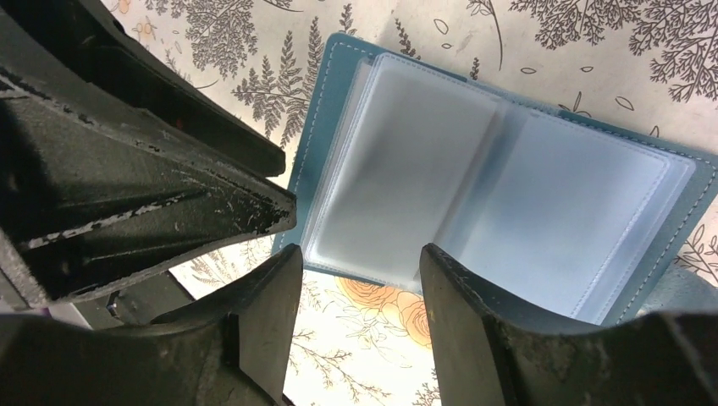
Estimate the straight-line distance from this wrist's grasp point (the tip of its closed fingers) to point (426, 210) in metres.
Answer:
0.04

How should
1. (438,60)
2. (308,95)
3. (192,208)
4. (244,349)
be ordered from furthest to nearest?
1. (308,95)
2. (438,60)
3. (192,208)
4. (244,349)

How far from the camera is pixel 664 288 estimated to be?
0.470 feet

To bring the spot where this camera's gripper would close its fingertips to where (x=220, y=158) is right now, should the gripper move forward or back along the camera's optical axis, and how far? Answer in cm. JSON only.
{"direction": "back", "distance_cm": 2.8}

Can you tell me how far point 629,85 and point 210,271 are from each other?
0.26 m

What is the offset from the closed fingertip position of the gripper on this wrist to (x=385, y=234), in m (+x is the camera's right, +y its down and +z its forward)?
(0.011, -0.006, 0.014)

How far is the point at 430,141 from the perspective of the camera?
149 mm

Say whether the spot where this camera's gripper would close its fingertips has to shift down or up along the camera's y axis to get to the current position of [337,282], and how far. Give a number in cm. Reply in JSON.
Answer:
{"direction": "down", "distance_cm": 2.5}

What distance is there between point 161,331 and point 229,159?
0.238ft

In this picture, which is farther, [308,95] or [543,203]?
[308,95]

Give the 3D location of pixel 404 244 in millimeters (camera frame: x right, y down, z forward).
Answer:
(19, 17, 166)

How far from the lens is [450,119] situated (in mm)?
147

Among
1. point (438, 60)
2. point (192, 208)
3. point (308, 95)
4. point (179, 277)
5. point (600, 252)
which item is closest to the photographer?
point (192, 208)

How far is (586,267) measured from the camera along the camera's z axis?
0.481 ft

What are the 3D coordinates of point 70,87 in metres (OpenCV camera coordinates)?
(-0.073, -0.030, 0.091)

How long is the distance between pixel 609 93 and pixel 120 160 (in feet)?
0.57

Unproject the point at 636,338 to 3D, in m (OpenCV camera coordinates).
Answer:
(0.028, 0.013, 0.037)

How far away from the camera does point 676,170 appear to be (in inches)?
5.23

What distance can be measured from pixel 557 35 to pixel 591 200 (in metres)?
0.07

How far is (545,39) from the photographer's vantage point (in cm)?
14.8

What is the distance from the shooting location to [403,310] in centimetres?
19.6

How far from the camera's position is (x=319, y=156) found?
0.487 ft

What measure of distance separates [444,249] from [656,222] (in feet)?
0.27

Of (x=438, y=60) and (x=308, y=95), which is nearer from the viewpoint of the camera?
(x=438, y=60)

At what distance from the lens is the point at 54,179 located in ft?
0.34

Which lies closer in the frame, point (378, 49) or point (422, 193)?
point (378, 49)

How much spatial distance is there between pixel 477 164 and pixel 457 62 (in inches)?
1.92
